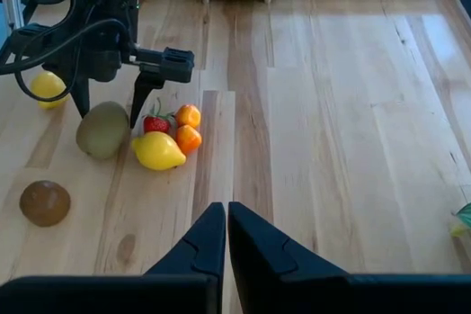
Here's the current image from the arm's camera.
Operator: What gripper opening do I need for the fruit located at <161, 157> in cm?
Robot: 4.4
